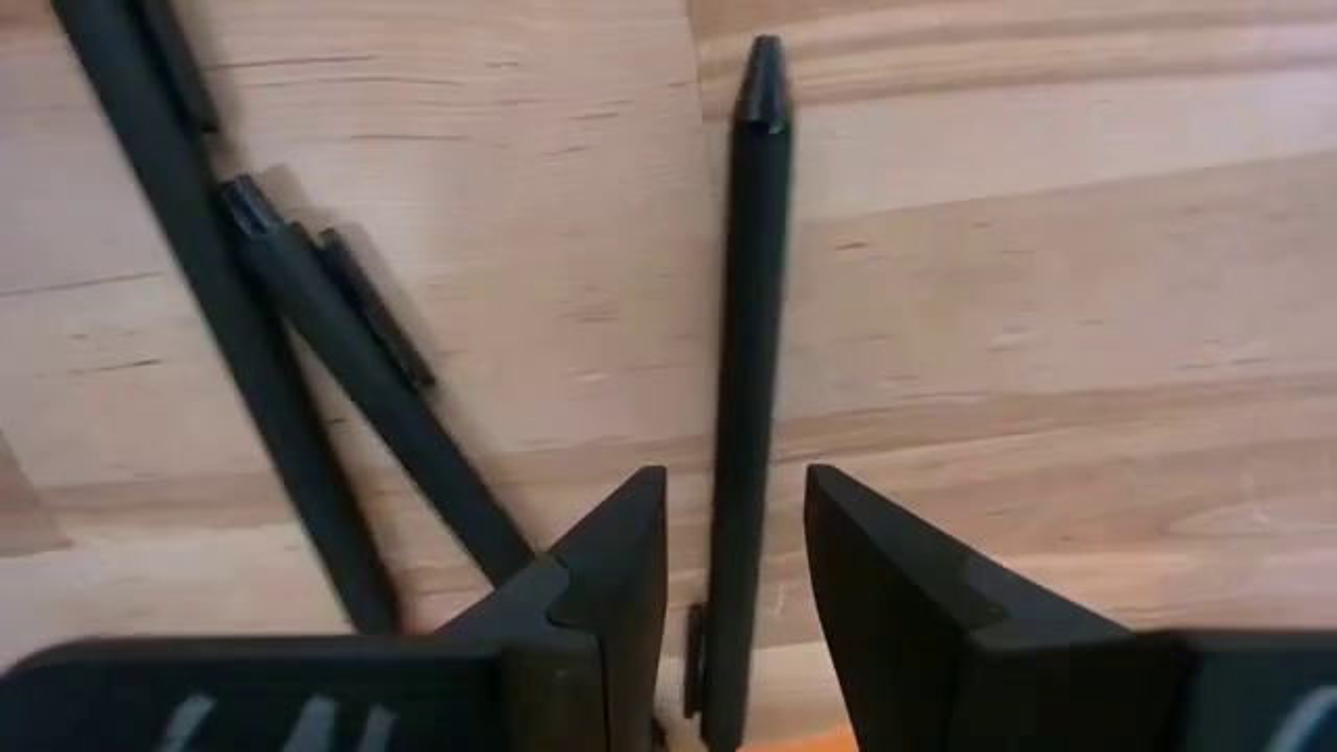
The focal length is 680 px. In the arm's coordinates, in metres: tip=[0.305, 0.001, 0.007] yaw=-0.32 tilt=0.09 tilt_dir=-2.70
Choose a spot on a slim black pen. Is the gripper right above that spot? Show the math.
Slim black pen: pixel (744, 314)
Where the gripper would land: (744, 448)
Error right in the picture ≈ -0.001 m
Error up in the picture ≈ 0.025 m
Picture right, in the arm's axes = (cos(yaw), sin(yaw)) = (cos(-0.32), sin(-0.32)) = (0.949, -0.315)
Picture up, in the arm's axes = (-sin(yaw), cos(yaw)) = (0.315, 0.949)
Move = error right × picture right + error up × picture up = -0.001 × (0.949, -0.315) + 0.025 × (0.315, 0.949) = (0.007, 0.024) m
Goal = tip + move = (0.305, 0.001) + (0.007, 0.024) = (0.312, 0.025) m
Length of the move = √(0.007² + 0.024²) = 0.025 m
Lined up (within 0.02 m)? 0.025 ≥ 0.02, so no
